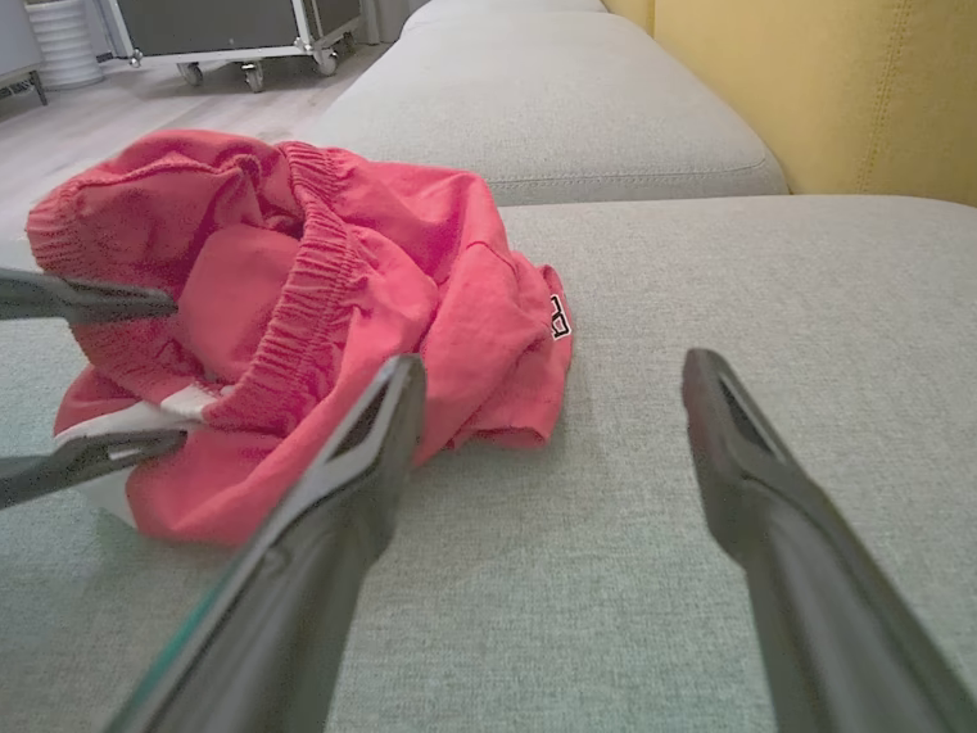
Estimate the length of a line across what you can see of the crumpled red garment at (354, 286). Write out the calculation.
Physical size ≈ 15.6 cm
Endpoints: (77, 377), (507, 237)
Size in pixels = sqrt((507 - 77)^2 + (377 - 237)^2) = 452 px
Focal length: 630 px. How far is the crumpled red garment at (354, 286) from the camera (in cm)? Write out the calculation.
Depth = focal length * physical size / size in pixels = 630 * 15.6 / 452 = 21.7 cm
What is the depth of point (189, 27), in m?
2.379
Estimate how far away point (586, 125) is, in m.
0.687
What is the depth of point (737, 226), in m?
0.409
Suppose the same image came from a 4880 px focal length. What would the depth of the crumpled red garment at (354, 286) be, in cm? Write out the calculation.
Depth = focal length * physical size / size in pixels = 4880 * 15.6 / 452 = 168.4 cm
